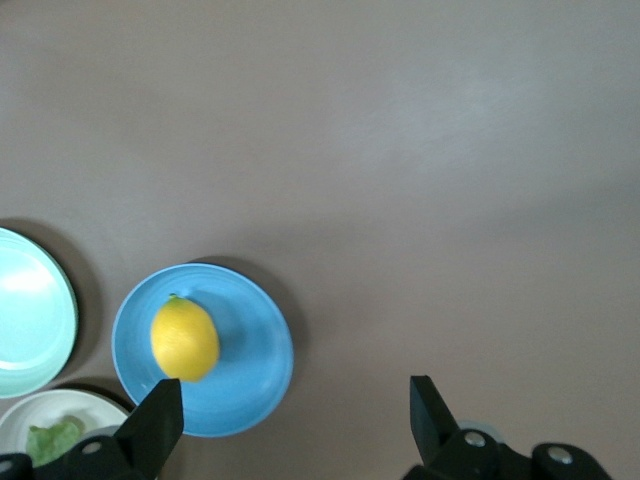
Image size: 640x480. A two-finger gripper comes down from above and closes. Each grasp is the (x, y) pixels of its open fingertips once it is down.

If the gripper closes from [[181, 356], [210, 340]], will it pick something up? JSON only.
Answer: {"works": false, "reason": "too_narrow"}

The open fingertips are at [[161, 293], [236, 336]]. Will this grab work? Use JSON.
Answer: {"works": false, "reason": "slips"}

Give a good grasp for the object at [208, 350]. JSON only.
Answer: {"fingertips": [[150, 315], [227, 354]]}

